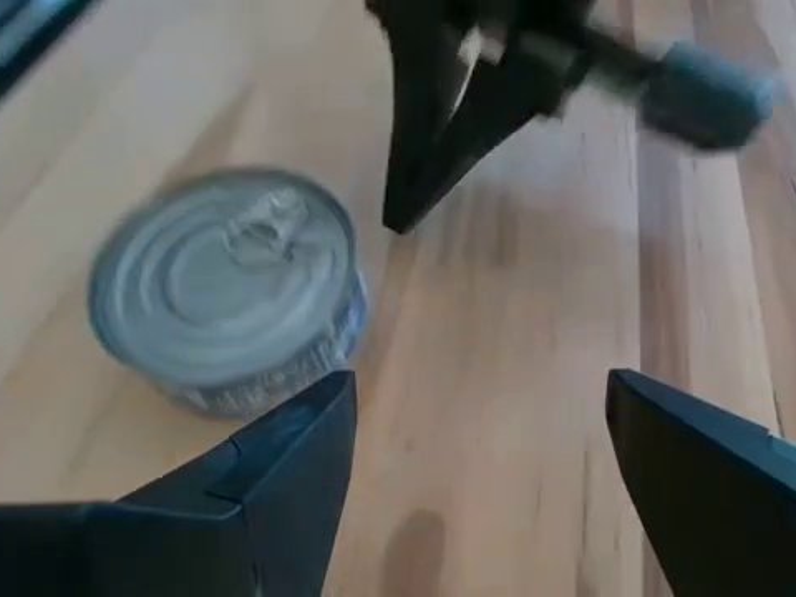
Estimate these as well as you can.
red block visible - No.
tin (x, y) - (221, 291)
